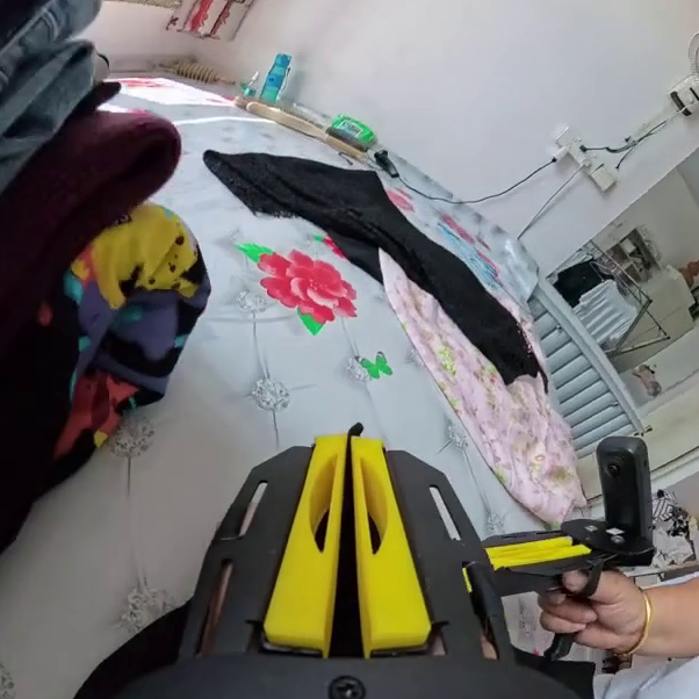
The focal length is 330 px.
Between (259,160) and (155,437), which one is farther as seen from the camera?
(259,160)

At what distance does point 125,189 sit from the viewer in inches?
4.30

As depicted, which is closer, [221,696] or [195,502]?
[221,696]

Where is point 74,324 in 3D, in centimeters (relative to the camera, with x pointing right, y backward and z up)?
(-11.2, -10.9, 1.8)

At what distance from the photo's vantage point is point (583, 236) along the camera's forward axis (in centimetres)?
116.7

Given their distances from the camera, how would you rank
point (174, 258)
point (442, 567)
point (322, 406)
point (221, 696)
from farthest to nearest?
1. point (322, 406)
2. point (174, 258)
3. point (442, 567)
4. point (221, 696)

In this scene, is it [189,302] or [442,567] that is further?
[189,302]

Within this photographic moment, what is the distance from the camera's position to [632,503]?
16.3cm

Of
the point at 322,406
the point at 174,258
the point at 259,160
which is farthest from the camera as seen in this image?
the point at 259,160

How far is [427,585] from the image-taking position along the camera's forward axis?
0.190ft

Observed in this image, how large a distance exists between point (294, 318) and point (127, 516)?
0.229 metres

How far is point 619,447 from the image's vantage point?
0.178 m

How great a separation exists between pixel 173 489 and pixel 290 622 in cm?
15.0

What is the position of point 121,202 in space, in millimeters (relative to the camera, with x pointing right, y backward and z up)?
(-90, -111, 65)

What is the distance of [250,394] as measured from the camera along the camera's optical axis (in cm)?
24.0

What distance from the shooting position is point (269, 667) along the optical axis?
0.119 feet

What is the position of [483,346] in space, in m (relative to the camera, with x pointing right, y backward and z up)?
(0.207, -0.488, 0.012)

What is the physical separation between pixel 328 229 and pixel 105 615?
0.520m

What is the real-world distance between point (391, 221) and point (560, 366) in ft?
4.260

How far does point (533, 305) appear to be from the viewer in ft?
4.416

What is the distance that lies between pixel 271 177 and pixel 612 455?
0.596m

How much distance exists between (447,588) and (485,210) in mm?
1502

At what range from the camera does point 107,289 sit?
119mm
